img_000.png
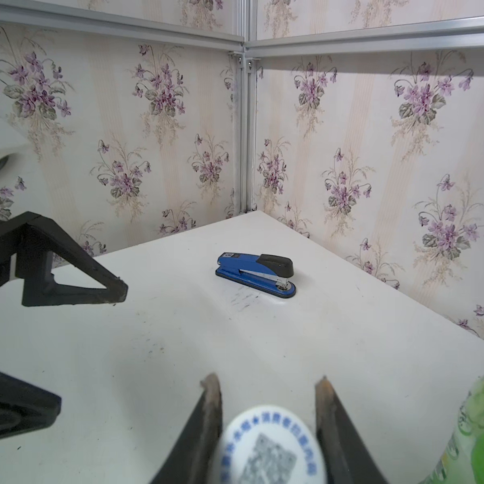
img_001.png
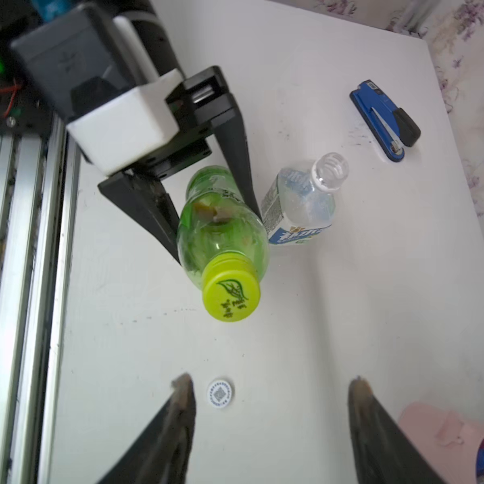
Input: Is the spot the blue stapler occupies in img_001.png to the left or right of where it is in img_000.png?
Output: right
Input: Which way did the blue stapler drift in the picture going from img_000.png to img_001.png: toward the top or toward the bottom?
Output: toward the top
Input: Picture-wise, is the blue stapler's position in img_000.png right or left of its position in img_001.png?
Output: left
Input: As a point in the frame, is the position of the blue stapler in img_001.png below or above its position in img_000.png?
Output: above
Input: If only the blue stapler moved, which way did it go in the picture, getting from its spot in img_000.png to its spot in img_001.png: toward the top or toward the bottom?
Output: toward the top
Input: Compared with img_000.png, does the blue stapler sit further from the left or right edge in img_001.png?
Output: left
